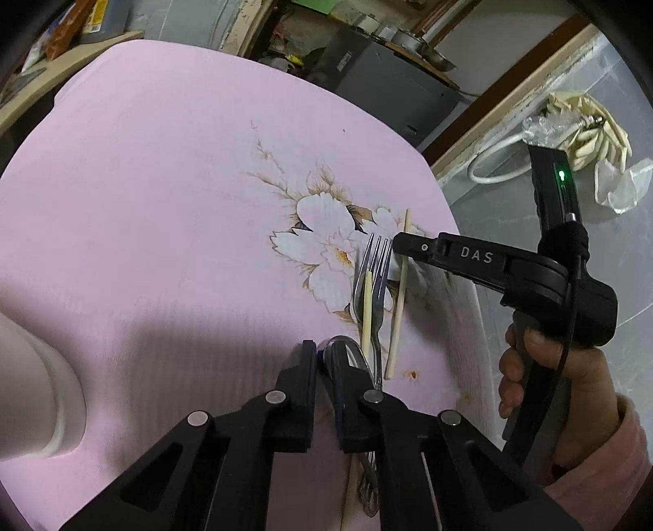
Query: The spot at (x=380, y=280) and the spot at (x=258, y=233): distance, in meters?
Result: Around 0.093 m.
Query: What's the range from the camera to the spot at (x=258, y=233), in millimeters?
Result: Around 150 mm.
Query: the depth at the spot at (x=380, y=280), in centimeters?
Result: Around 18.1 cm.
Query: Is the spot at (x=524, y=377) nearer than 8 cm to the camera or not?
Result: No.
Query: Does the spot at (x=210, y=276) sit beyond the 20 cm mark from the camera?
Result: No.
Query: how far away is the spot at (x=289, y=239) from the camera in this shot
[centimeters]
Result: Around 16.0 cm.
